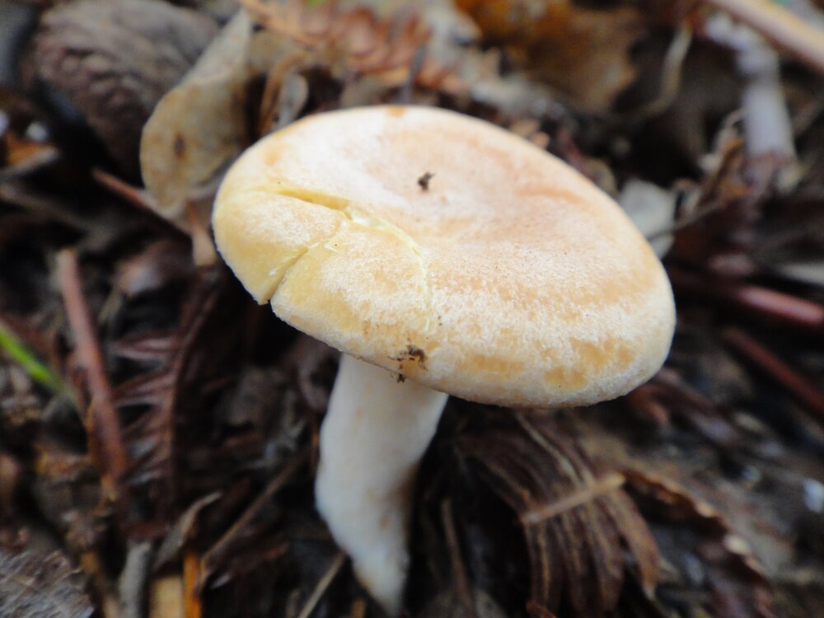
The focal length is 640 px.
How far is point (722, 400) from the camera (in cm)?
12.1
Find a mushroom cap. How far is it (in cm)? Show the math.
Pixel: (447, 255)
Endpoints: (226, 179), (671, 334)
Apparent span = sqrt((671 - 226)^2 + (334 - 179)^2) = 471 px
Real span ≈ 5.1 cm
Depth = focal length * real span / apparent span = 640 * 5.1 / 471 = 6.9 cm
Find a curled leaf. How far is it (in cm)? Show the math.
Pixel: (199, 123)
Endpoints: (160, 212), (247, 14)
Apparent span = sqrt((247 - 160)^2 + (212 - 14)^2) = 216 px
Real span ≈ 3.3 cm
Depth = focal length * real span / apparent span = 640 * 3.3 / 216 = 9.8 cm
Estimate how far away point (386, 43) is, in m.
0.125
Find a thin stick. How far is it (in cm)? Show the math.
Pixel: (94, 377)
Endpoints: (67, 249), (119, 498)
Apparent span = sqrt((119 - 67)^2 + (498 - 249)^2) = 254 px
Real span ≈ 3.5 cm
Depth = focal length * real span / apparent span = 640 * 3.5 / 254 = 8.8 cm
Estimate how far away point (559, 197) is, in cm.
8.6
